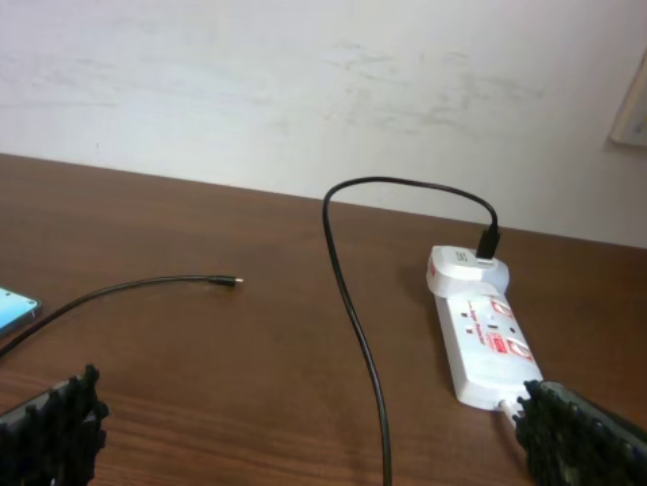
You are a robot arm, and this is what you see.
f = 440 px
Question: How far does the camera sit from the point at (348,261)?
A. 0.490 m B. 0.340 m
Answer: A

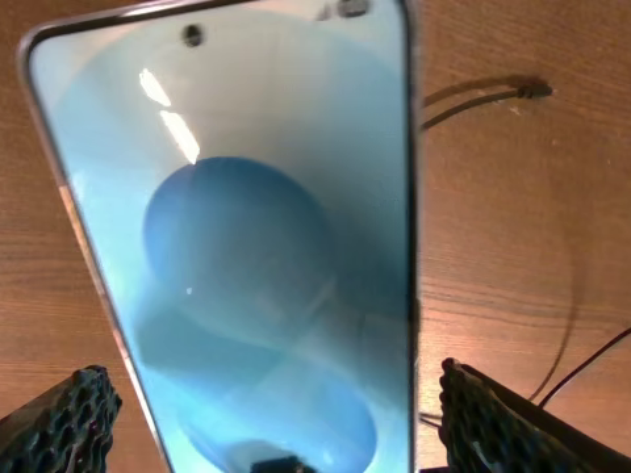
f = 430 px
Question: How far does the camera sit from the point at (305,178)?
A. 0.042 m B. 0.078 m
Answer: B

